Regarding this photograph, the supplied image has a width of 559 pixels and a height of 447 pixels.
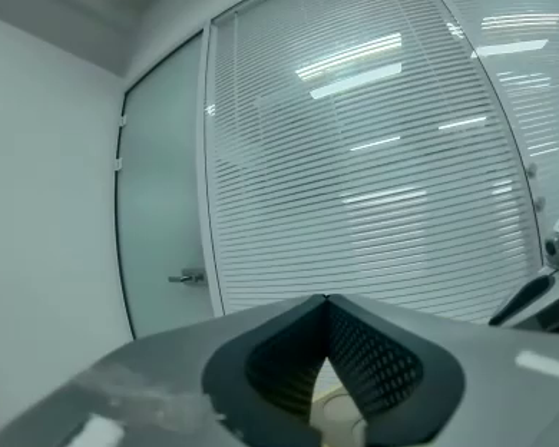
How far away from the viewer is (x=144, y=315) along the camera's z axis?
121.6cm

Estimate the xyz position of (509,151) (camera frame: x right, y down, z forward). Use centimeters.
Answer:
(65.5, -17.9, 38.8)

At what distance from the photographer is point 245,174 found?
79.5 cm

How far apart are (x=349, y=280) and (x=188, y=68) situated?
128.5 centimetres

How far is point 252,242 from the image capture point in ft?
2.580

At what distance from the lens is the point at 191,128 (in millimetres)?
935

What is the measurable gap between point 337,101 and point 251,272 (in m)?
0.673

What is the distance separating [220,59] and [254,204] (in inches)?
29.84

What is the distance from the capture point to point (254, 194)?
77.9cm

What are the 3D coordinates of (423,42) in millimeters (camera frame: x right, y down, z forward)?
(473, -602, 464)

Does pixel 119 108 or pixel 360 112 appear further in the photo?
pixel 119 108

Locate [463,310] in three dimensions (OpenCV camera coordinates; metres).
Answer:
(0.506, 0.276, 0.481)

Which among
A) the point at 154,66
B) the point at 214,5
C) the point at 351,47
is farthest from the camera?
the point at 154,66

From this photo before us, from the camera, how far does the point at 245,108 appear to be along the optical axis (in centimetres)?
79.6

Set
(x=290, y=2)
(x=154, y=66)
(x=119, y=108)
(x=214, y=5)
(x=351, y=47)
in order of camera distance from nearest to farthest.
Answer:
(x=351, y=47)
(x=290, y=2)
(x=214, y=5)
(x=154, y=66)
(x=119, y=108)

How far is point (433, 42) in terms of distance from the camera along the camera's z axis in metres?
0.447

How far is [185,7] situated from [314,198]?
5.350 ft

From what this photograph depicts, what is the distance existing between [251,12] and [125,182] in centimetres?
125.9

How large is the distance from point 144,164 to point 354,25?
1.280m

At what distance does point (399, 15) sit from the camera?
485 millimetres

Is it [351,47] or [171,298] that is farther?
[171,298]

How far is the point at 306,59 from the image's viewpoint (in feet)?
2.199

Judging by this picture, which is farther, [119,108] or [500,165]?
[119,108]
